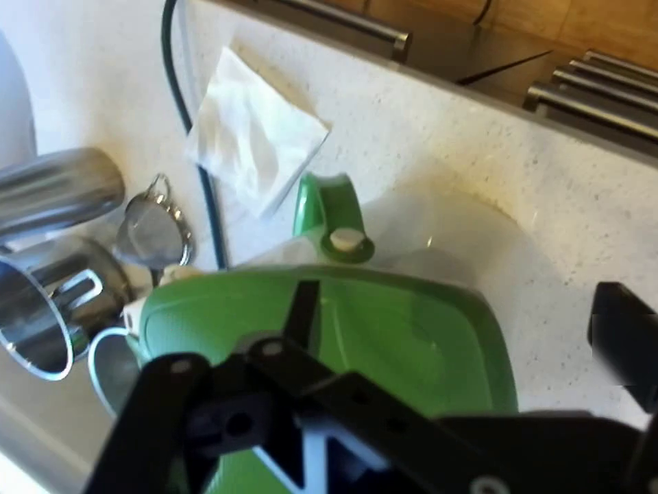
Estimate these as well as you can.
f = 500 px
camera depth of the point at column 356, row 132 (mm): 433
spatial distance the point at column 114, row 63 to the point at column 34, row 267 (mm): 267
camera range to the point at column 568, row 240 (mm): 379
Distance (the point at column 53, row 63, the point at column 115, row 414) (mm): 443
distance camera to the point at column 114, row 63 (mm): 545
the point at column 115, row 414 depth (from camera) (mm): 690
